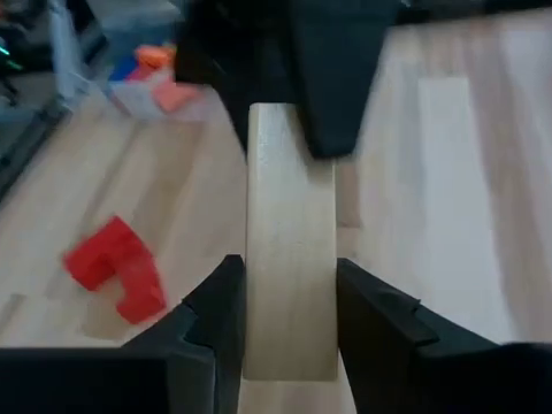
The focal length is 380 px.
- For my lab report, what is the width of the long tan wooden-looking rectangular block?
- 2cm.
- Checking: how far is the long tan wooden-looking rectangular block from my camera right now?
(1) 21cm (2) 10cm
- 2
